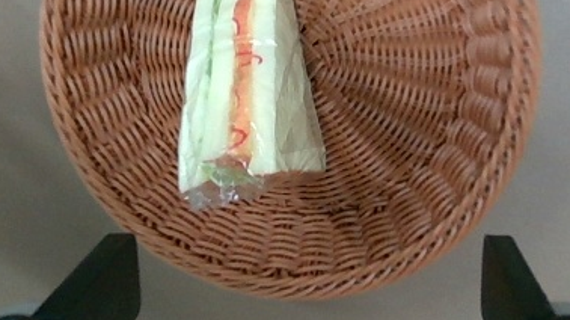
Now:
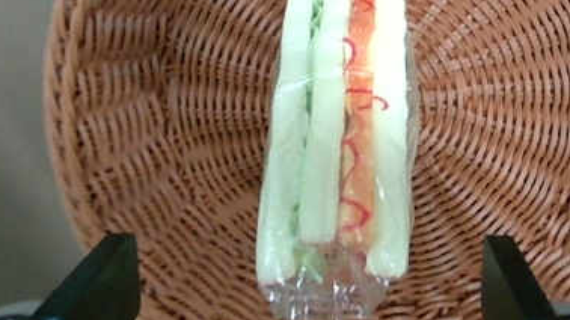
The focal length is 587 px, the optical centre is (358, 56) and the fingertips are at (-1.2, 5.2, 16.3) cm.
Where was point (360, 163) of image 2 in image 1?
[241, 103]
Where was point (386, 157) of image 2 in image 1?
[259, 96]
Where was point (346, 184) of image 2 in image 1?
[232, 119]
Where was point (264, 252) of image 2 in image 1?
[182, 172]
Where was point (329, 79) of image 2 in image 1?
[222, 49]
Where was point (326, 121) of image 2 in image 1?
[220, 79]
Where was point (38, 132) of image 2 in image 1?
[52, 125]
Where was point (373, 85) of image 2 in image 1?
[252, 47]
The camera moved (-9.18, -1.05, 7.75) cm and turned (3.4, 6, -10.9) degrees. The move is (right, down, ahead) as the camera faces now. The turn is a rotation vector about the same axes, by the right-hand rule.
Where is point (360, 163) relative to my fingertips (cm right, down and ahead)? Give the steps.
Same point in image 1: (241, 103)
Lens distortion: small
With the camera's turn undone = (241, 103) rotated by (-3.4, -6, 10.9) degrees = (165, 110)
Parallax in x = 165 − 360 = -195 px
Pixels from centre = 165 − 358 = -193 px
Depth = (focal length × move right − pixels from centre × move ahead) / parallax = (587 × (-9.18) − (-193) × 7.75) / (-195) = (-5388.66 − (-1495.75)) / (-195) = -3892.91 / (-195) = 20.0 cm
Right of the camera = (x − centre x) × depth / focal length = (360 − 358) × 20.0 / 587 = 0.1 cm
Down from the camera = (y − centre y) × depth / focal length = (163 − 56) × 20.0 / 587 = 3.6 cm
Offset = (right, down, depth) − fingertips = (0.1, 3.6, 20.0) − (-1.2, 5.2, 16.3) = (1.3, -1.6, 3.7) cm
Is that point where the fingertips would close? no
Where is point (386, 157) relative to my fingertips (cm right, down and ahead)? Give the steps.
Same point in image 1: (259, 96)
Lens distortion: small
With the camera's turn undone = (259, 96) rotated by (-3.4, -6, 10.9) degrees = (185, 106)
Parallax in x = 185 − 386 = -201 px
Pixels from centre = 185 − 358 = -173 px
Depth = (focal length × move right − pixels from centre × move ahead) / parallax = (587 × (-9.18) − (-173) × 7.75) / (-201) = (-5388.66 − (-1340.75)) / (-201) = -4047.91 / (-201) = 20.1 cm
Right of the camera = (x − centre x) × depth / focal length = (386 − 358) × 20.1 / 587 = 1.0 cm
Down from the camera = (y − centre y) × depth / focal length = (157 − 56) × 20.1 / 587 = 3.5 cm
Offset = (right, down, depth) − fingertips = (1.0, 3.5, 20.1) − (-1.2, 5.2, 16.3) = (2.2, -1.7, 3.8) cm
Is that point where the fingertips would close? no
